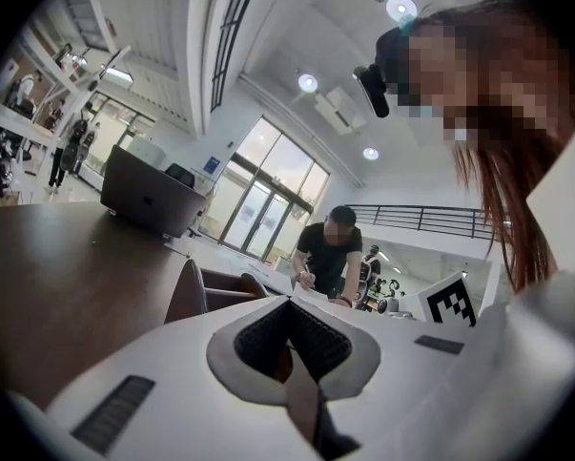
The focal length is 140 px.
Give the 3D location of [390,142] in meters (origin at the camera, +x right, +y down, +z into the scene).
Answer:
(3.692, -3.114, 3.982)

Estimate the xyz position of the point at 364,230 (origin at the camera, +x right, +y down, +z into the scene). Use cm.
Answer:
(265.9, 1.1, 460.7)

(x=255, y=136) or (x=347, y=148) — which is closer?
(x=255, y=136)

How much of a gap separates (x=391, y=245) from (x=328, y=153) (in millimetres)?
3852

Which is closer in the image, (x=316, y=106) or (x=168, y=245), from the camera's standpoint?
(x=168, y=245)

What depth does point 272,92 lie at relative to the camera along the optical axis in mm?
3559

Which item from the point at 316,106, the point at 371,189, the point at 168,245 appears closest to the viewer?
the point at 168,245

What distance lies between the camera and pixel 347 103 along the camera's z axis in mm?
2969

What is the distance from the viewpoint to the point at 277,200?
4658 mm

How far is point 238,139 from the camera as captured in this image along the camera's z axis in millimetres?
3568

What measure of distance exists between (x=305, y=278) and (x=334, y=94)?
4625 millimetres

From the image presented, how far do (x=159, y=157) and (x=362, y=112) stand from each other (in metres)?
5.93

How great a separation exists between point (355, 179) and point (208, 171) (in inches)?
211.72

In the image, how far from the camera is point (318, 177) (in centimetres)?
531.9

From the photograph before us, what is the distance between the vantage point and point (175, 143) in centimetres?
275.2

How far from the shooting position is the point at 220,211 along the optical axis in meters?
3.88

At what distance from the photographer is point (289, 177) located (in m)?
4.74

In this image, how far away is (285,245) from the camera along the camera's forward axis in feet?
16.30

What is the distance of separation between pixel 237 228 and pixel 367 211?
4.54m

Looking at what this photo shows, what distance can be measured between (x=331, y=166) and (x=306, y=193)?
1593 millimetres

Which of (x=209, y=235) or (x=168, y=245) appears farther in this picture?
(x=209, y=235)

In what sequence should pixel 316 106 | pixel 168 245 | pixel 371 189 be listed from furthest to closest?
pixel 371 189, pixel 316 106, pixel 168 245

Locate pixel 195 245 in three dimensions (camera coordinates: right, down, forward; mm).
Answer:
(-408, 70, 576)
